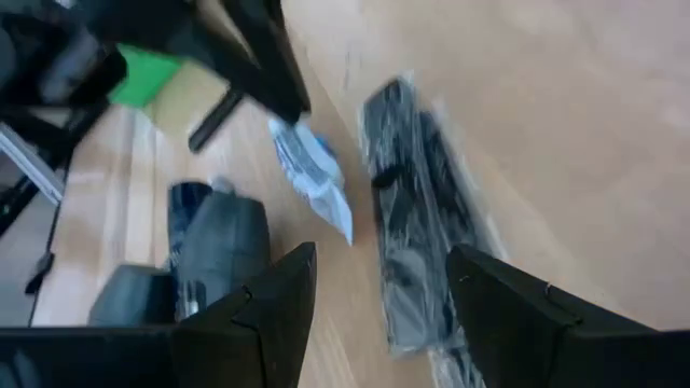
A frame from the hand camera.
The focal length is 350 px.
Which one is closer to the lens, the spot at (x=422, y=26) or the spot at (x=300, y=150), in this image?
The spot at (x=300, y=150)
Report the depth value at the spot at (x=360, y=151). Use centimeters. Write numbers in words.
Eighteen centimetres
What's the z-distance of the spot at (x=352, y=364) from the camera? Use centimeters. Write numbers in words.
Fourteen centimetres
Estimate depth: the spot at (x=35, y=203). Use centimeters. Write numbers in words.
Fifty-nine centimetres
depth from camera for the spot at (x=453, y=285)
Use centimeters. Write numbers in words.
Ten centimetres
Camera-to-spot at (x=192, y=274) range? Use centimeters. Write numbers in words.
Sixteen centimetres
